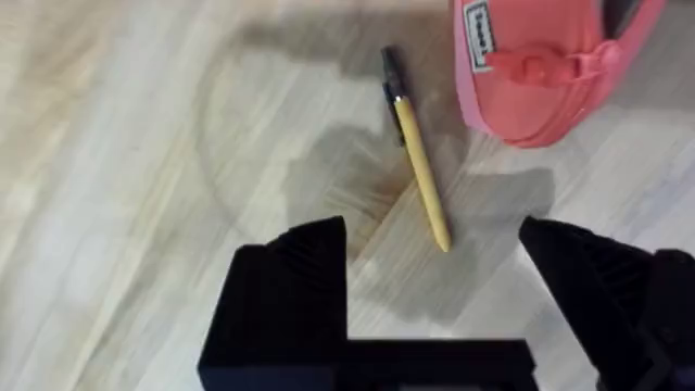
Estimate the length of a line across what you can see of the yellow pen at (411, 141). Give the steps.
Physical size ≈ 14.3 cm
Edge pixels: (385, 48), (442, 250)
Size in the image = √((442 − 385)² + (250 − 48)²) = 210 px
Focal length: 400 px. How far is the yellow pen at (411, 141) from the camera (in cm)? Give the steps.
Distance = focal length × physical size ÷ size in the image = 400 × 14.3 ÷ 210 = 27.2 cm
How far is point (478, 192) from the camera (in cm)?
27.8
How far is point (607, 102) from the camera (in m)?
0.26
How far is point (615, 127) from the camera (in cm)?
26.2
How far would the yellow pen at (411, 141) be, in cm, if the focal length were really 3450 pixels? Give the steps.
Distance = focal length × physical size ÷ size in the image = 3450 × 14.3 ÷ 210 = 234.9 cm
